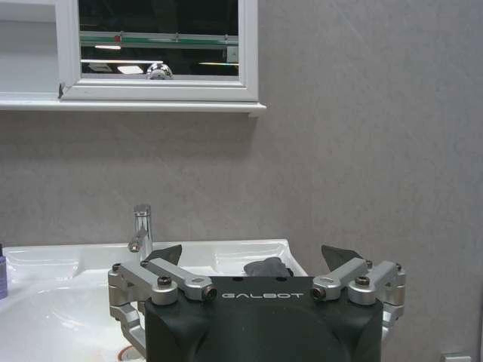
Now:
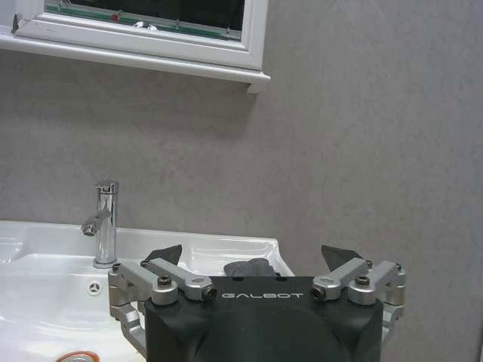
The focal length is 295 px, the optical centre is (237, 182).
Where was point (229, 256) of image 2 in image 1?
[247, 257]
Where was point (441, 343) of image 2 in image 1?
[445, 318]
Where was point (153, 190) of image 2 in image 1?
[178, 208]
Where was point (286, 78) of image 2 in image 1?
[281, 101]
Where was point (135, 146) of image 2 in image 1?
[160, 173]
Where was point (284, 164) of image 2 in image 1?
[286, 174]
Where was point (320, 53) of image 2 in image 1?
[308, 76]
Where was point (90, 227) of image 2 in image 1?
[135, 245]
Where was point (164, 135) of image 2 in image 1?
[183, 161]
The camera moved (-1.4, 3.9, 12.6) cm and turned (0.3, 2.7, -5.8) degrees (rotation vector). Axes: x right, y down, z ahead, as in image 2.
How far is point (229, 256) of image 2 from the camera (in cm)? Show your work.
Same point in image 1: (247, 257)
Lens distortion: small
Corrected for the turn = (247, 257) rotated by (-0.3, -2.7, 5.8) degrees = (225, 259)
Parallax in x = 225 − 229 = -4 px, too small to triangulate
Estimated depth ≈ 69.9 cm
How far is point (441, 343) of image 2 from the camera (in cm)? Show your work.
Same point in image 1: (445, 318)
Lens distortion: small
Corrected for the turn = (445, 318) rotated by (-0.3, -2.7, 5.8) degrees = (411, 335)
Parallax in x = 411 − 441 = -30 px
Pixels from centre = 411 − 237 = 174 px
Depth = (focal length × move right − pixels from centre × move ahead) ÷ parallax = (295 × (-1.4) − 174 × 12.6) ÷ (-30) = (-413 − 2192.4) ÷ (-30) = -2605.4 ÷ (-30) = 86.8 cm
